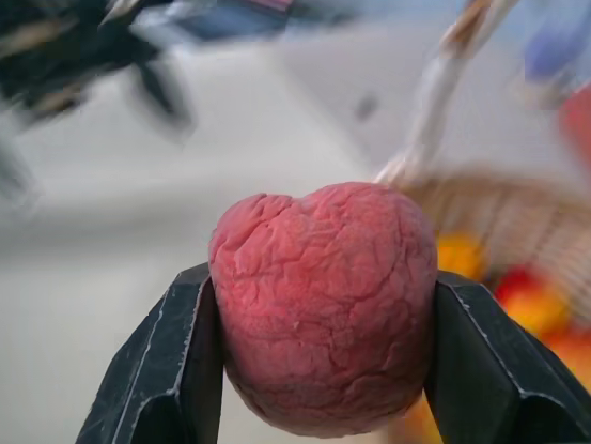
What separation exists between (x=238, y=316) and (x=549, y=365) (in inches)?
1.98

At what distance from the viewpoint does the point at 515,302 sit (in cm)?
26.2

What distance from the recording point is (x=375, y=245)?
0.08 meters

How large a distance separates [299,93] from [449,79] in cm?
36.6

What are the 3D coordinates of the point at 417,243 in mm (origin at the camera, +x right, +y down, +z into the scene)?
(23, 4, 81)

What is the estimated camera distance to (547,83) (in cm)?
55.8

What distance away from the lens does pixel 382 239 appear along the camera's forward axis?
78 mm

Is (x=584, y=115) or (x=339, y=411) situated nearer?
(x=339, y=411)

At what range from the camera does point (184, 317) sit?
69 mm

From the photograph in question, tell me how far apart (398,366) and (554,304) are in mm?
231

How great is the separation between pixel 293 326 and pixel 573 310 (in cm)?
27.0

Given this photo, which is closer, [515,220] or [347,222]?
[347,222]

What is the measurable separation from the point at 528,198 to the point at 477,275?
0.190 feet

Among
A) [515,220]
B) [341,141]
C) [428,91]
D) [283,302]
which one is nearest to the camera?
[283,302]

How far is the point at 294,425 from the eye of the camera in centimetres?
8.1

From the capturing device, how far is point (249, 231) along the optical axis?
8.0cm

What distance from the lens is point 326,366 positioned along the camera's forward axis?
0.07 meters

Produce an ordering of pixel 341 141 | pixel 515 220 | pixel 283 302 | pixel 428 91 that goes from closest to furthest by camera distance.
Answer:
1. pixel 283 302
2. pixel 428 91
3. pixel 515 220
4. pixel 341 141

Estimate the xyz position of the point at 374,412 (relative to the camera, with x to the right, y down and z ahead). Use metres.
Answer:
(0.015, 0.036, 0.079)

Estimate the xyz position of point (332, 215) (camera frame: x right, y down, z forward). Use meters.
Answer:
(0.007, -0.001, 0.080)

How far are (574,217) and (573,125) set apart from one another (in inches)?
12.17

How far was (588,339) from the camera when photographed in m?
0.23

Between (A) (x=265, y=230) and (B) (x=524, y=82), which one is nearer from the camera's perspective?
(A) (x=265, y=230)
